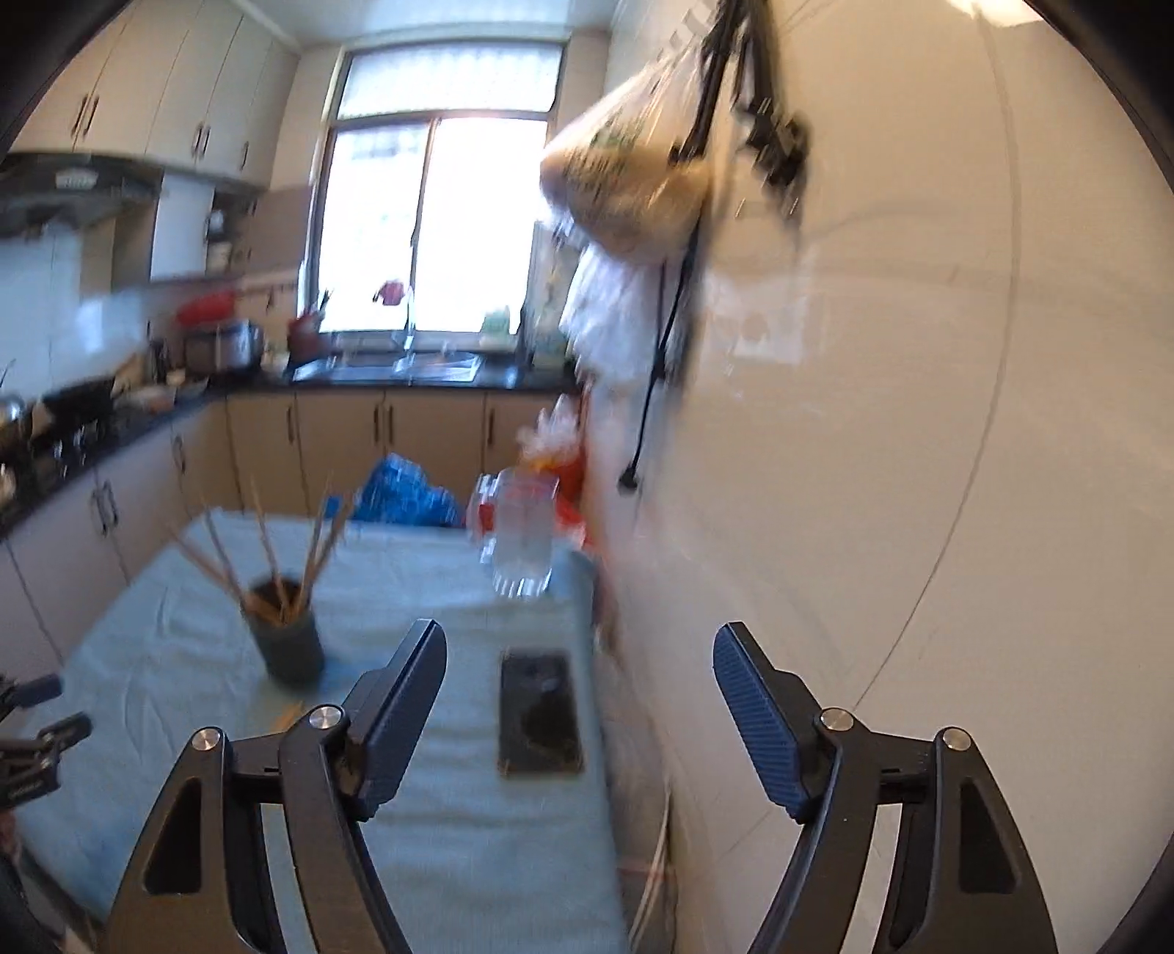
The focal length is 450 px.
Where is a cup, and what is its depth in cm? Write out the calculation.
Position in the image: (523, 501)
Edge pixels: (494, 531), (553, 536)
Size in pixels = √((553 - 494)² + (536 - 531)²) = 59 px
True size ≈ 7.9 cm
Depth = focal length · true size / size in pixels = 450 · 7.9 / 59 = 60.3 cm
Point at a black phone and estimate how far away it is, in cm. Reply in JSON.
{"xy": [536, 710], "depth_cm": 42.8}
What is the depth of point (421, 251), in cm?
178.9
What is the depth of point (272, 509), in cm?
158.8
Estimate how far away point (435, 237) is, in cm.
177.1
